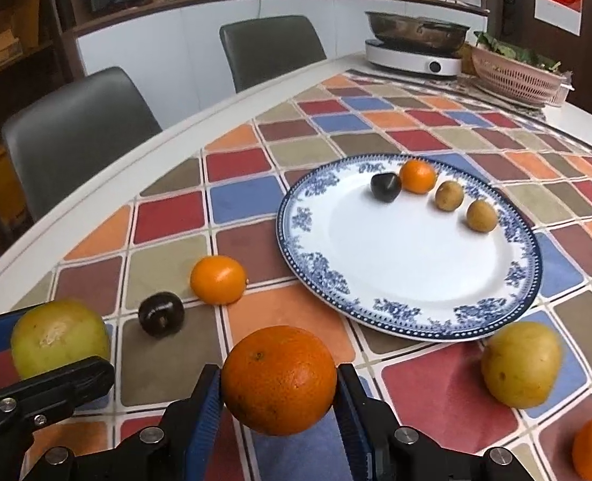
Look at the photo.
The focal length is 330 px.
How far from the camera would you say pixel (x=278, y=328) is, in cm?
I'd say 11.0 cm.
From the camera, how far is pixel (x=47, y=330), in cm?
I'd estimate 10.1 cm.
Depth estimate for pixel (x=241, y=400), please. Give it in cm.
It's 9.2 cm away.
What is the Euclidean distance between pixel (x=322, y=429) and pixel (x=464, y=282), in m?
0.141 m or so.
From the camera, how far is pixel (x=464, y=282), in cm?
Its depth is about 21.2 cm.
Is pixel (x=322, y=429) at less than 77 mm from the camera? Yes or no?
no
